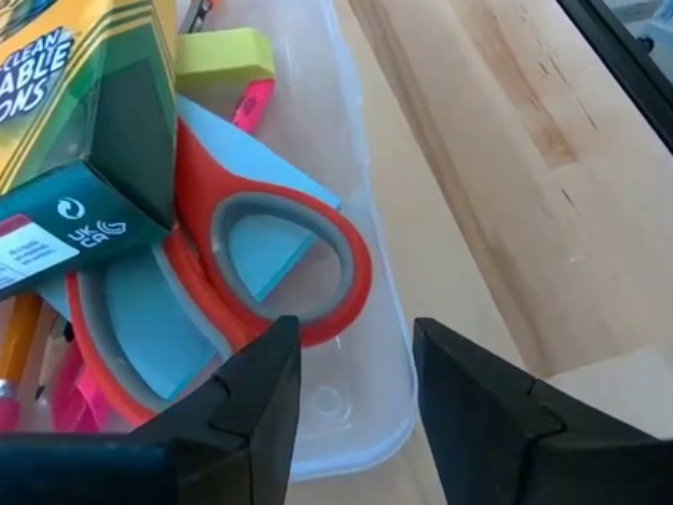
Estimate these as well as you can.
**Question:** Which is nearer to the camera, would you say: point x=638, y=177 or point x=142, y=84?
**Answer:** point x=142, y=84

**Question:** Report the depth value at point x=437, y=61. Answer in mm.
**Answer:** 205

**Question:** What's the camera's distance to point x=505, y=40 in mm?
**Answer:** 212

**Question:** Can you tell me whether point x=439, y=53 or point x=77, y=251 is closer to the camera?
**Answer:** point x=77, y=251

**Question:** Estimate how far from the lens point x=310, y=142 is. Answer in mm.
**Answer:** 187

